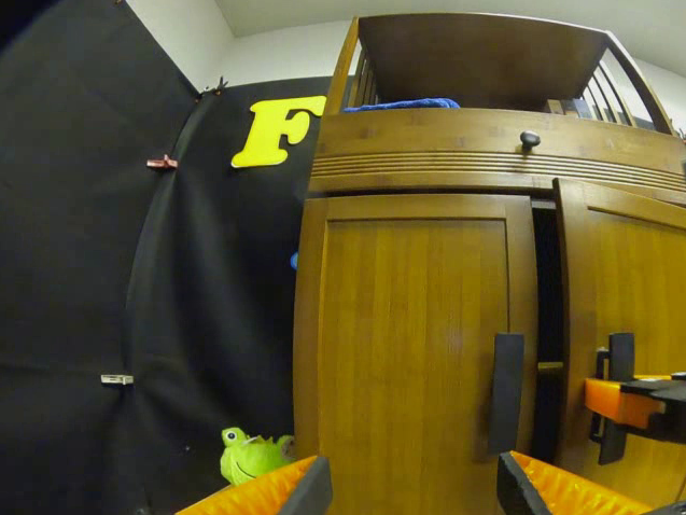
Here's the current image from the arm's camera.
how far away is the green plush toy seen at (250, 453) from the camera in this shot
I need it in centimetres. Around 45.6 centimetres.
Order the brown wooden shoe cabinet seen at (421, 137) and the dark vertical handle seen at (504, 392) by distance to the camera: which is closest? The dark vertical handle is closer.
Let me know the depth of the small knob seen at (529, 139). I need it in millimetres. Maybe 364 millimetres.
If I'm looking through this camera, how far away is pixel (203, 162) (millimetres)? Its depth is about 1025 millimetres.
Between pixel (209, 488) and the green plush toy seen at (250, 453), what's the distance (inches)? roughly 23.6 inches
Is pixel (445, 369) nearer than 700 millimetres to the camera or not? yep
